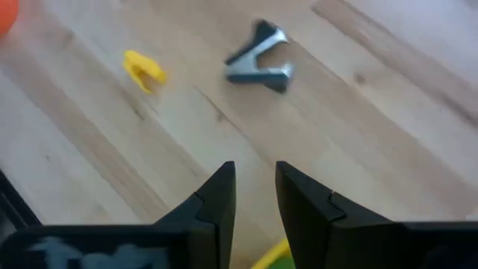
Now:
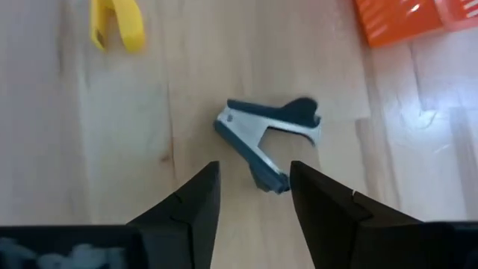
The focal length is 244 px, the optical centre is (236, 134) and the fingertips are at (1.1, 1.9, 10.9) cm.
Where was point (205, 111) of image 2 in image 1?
[219, 78]
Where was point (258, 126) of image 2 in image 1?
[249, 60]
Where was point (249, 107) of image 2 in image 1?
[237, 55]
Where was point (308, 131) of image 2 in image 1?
[276, 37]
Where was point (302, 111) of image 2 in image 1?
[263, 30]
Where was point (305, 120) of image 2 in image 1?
[268, 32]
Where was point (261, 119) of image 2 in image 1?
[248, 54]
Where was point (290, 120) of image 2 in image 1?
[262, 40]
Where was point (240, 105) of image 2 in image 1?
[232, 58]
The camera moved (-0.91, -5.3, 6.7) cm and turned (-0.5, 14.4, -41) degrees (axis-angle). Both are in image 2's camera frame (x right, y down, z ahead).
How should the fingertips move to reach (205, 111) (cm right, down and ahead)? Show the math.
Match in image 1: (219, 78)
Lens distortion: small
Without the rotation = (219, 78) rotated by (0.5, -14.4, 41) degrees = (204, 56)
Disparity in y = 56 − 111 = -55 px
Pixels from centre = 56 − 134 = -78 px
Depth = (focal length × move down − pixels from centre × move ahead) / disparity = (244 × (-5.3) − (-78) × 6.7) / (-55) = (-1293.2 − (-522.6)) / (-55) = -770.6 / (-55) = 14.0 cm
Right of the camera = (x − centre x) × depth / focal length = (205 − 236) × 14.0 / 244 = -1.8 cm
Down from the camera = (y − centre y) × depth / focal length = (111 − 134) × 14.0 / 244 = -1.3 cm
From the fingertips = (right, down, depth) − fingertips = (-1.8, -1.3, 14.0) − (1.1, 1.9, 10.9) = (-2.9, -3.2, 3.1) cm
Would closing now pinch that exact spot? no
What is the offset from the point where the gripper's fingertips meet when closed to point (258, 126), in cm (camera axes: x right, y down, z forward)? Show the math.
Match in image 1: (249, 60)
Lens distortion: small
Without the rotation = (249, 60) rotated by (0.5, -14.4, 41) degrees = (239, 64)
Disparity in y = 64 − 126 = -62 px
Pixels from centre = 64 − 134 = -70 px
Depth = (focal length × move down − pixels from centre × move ahead) / disparity = (244 × (-5.3) − (-70) × 6.7) / (-62) = (-1293.2 − (-469)) / (-62) = -824.2 / (-62) = 13.3 cm
Right of the camera = (x − centre x) × depth / focal length = (258 − 236) × 13.3 / 244 = 1.2 cm
Down from the camera = (y − centre y) × depth / focal length = (126 − 134) × 13.3 / 244 = -0.4 cm
From the fingertips = (right, down, depth) − fingertips = (1.2, -0.4, 13.3) − (1.1, 1.9, 10.9) = (0.1, -2.3, 2.4) cm
Would closing now pinch that exact spot? no
